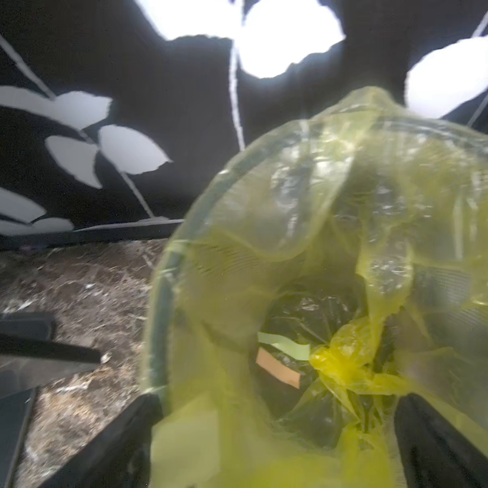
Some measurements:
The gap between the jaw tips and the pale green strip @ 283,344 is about 26.8 cm.
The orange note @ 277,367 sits 26.4 cm from the gripper's fingertips.
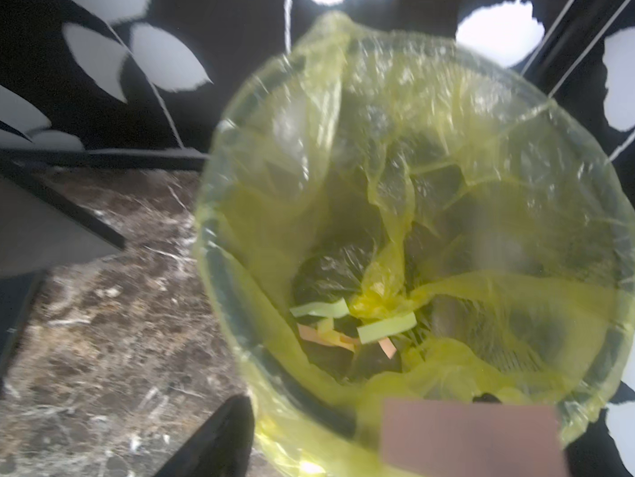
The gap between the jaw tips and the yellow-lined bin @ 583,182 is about 18.6 cm.
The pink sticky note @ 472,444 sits 3.5 cm from the gripper's fingertips.
